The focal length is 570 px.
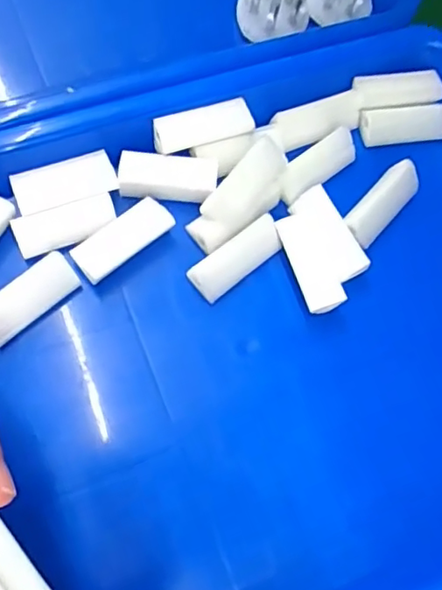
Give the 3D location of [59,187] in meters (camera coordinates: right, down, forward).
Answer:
(-0.073, -0.049, 0.259)

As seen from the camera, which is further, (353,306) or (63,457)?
(353,306)

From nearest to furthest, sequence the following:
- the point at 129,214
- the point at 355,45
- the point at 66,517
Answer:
the point at 66,517 < the point at 129,214 < the point at 355,45

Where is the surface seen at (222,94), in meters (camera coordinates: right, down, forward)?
(0.001, -0.095, 0.273)

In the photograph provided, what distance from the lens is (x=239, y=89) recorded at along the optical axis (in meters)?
0.278

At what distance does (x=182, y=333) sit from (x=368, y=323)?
0.292ft

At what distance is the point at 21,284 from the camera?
247 millimetres

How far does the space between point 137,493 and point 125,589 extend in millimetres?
36

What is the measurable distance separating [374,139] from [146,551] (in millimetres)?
225

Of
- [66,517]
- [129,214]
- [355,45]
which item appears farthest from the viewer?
[355,45]

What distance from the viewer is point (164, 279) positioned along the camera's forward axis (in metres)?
0.266

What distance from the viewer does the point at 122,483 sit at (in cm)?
23.9

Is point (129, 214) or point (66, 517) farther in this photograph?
point (129, 214)

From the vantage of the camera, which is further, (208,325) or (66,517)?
(208,325)

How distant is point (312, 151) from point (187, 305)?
0.098m

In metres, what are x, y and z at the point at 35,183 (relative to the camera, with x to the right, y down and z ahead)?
(-0.084, -0.051, 0.259)

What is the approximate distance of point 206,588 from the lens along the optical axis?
0.751ft

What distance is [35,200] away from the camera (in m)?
0.256

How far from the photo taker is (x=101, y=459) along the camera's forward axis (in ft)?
0.787

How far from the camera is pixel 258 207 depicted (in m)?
0.263

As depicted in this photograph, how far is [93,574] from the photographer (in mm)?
226

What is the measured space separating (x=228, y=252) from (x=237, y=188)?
0.095 feet
